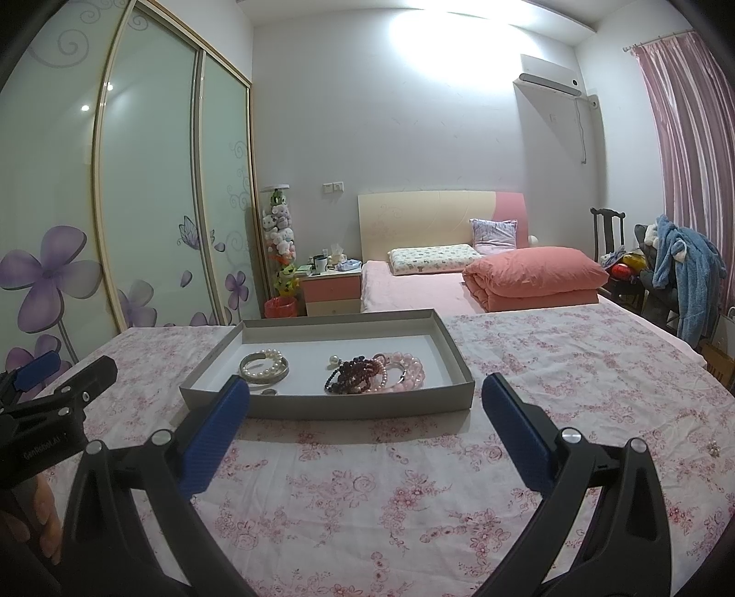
Q1. camera to the spot at pixel (522, 433) distance pls
A1. Roughly 6.6 cm.

Q2. How much is the distance from the spot at pixel (435, 422) to the spot at pixel (427, 201)?
A2. Roughly 215.4 cm.

Q3. Estimate the camera's range to the spot at pixel (294, 275).
A3. Roughly 214.8 cm.

